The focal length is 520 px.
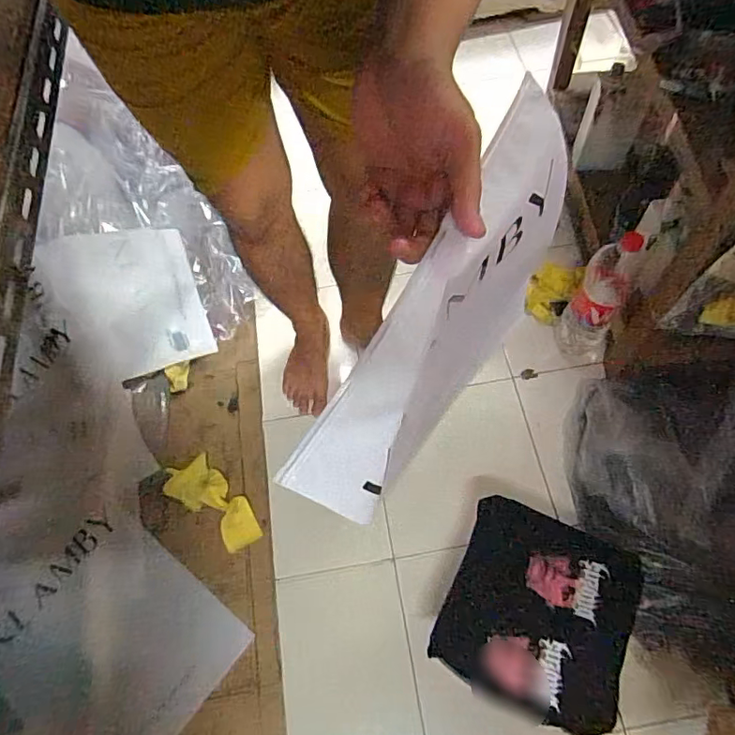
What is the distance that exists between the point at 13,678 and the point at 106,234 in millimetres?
775

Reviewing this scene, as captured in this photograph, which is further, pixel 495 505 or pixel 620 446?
pixel 620 446

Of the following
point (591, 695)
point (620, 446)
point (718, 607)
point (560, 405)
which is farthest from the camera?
point (560, 405)

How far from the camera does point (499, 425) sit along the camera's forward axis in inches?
40.20

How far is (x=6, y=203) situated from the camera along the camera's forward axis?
426 mm

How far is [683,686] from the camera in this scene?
764 millimetres

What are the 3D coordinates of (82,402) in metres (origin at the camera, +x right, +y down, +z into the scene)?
(-0.524, 0.065, 0.966)

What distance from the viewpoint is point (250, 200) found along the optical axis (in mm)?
676

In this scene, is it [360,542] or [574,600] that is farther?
[360,542]

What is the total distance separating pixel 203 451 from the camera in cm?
98.6

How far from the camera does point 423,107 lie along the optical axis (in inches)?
11.69

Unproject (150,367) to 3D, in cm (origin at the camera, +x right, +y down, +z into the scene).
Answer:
(-43.5, 0.1, 105.1)

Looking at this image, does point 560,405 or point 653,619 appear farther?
point 560,405

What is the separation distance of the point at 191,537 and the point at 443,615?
45.9 cm

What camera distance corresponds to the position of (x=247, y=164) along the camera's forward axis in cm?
64.0

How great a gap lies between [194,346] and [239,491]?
1.094ft

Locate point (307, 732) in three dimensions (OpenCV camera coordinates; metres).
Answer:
(-0.091, 0.559, 0.802)

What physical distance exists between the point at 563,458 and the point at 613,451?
0.084 m

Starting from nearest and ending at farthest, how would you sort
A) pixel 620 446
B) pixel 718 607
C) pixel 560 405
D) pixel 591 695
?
pixel 591 695, pixel 718 607, pixel 620 446, pixel 560 405

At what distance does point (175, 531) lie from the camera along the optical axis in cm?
93.1

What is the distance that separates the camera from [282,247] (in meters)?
0.838

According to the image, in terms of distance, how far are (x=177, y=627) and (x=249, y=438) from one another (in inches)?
13.35

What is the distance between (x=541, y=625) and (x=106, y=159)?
120.9 cm
